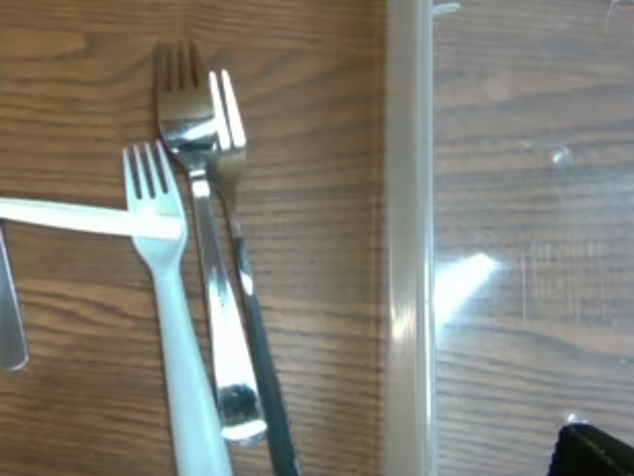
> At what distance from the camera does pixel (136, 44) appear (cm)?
Maybe 31.5cm.
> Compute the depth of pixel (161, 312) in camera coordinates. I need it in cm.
Pixel (161, 312) sits about 28.8cm away.
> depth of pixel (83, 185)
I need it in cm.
Approximately 29.8cm.
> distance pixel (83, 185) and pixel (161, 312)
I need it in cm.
Roughly 7.0cm.
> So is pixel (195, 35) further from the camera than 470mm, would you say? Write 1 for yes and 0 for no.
0
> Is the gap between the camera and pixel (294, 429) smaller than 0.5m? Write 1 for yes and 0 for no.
1
